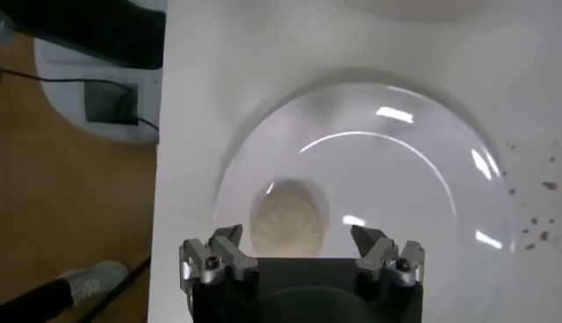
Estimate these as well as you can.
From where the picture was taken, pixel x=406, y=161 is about 319 mm away.
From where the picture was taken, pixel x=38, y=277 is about 1156 mm away.
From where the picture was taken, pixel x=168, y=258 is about 336 mm away.
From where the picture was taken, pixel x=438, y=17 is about 320 mm away.
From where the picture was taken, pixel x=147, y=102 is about 865 mm away.
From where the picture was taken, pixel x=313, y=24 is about 326 mm away.
